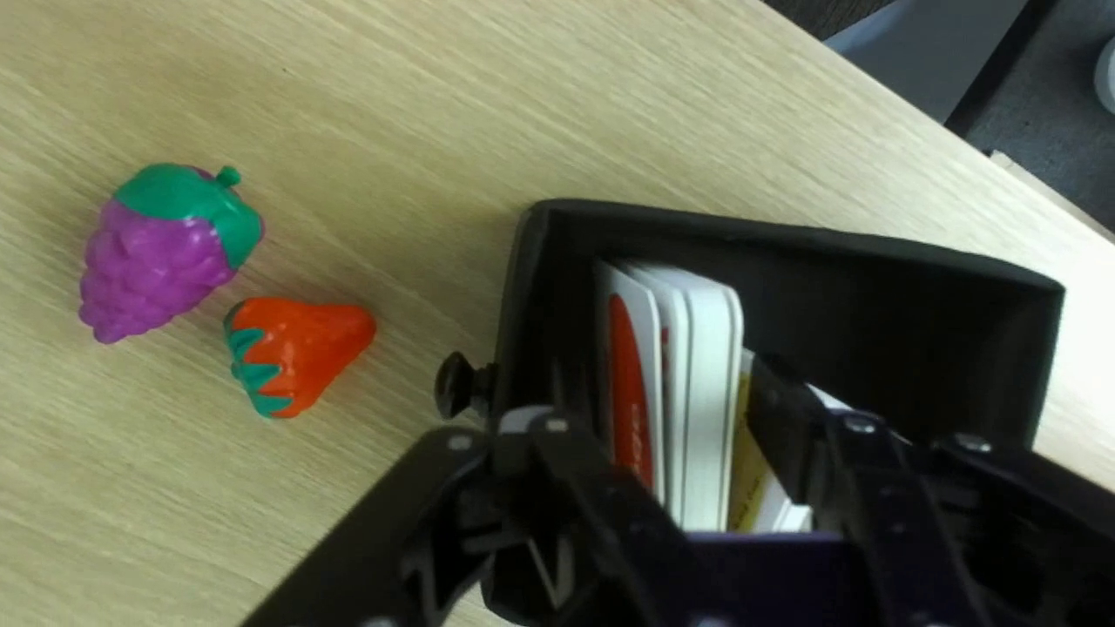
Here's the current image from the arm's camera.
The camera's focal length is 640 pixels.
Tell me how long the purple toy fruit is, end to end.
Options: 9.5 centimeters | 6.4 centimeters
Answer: 6.4 centimeters
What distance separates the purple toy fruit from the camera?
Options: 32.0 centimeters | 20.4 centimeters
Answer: 20.4 centimeters
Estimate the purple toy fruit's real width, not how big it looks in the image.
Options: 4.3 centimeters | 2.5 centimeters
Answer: 4.3 centimeters
